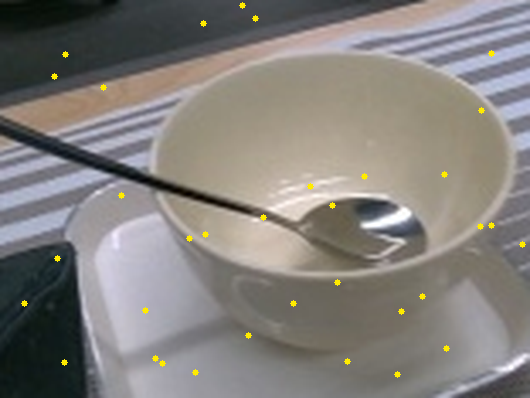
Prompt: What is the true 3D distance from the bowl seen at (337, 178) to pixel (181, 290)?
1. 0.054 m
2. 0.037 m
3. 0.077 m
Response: 3

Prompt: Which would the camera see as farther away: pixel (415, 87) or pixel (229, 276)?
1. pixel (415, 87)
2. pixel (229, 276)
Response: 1

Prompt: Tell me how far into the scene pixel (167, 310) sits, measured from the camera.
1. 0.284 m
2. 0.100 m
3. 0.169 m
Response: 1

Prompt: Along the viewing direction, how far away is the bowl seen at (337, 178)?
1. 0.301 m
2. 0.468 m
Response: 1

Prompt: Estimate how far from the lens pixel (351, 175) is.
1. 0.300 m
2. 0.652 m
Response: 1

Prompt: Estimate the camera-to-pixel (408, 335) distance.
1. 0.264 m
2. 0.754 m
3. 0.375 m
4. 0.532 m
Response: 1

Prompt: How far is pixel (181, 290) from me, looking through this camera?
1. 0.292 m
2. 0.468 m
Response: 1

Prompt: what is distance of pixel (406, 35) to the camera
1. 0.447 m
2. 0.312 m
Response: 1

